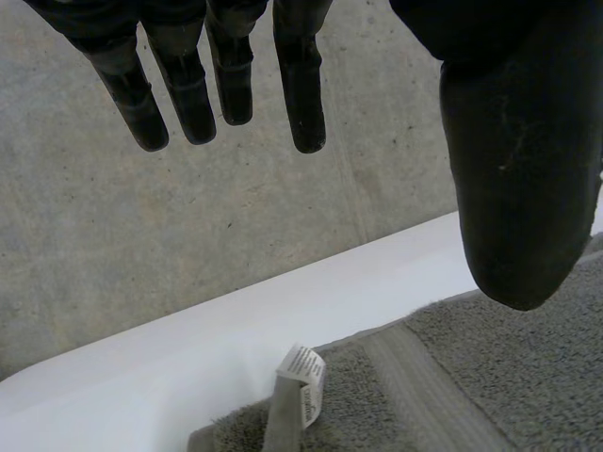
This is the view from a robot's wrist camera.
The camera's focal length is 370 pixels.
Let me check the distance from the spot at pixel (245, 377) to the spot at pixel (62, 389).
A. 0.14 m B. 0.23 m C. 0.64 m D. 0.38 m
B
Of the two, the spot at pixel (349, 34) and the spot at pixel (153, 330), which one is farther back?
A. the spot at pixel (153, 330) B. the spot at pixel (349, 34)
B
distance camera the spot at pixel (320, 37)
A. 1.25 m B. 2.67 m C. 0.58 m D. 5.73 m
C
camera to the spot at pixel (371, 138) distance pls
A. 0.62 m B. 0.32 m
A
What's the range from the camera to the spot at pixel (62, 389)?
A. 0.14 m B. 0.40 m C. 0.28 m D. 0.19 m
B
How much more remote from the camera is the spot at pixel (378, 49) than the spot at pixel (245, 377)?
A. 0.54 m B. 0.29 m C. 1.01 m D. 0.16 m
B
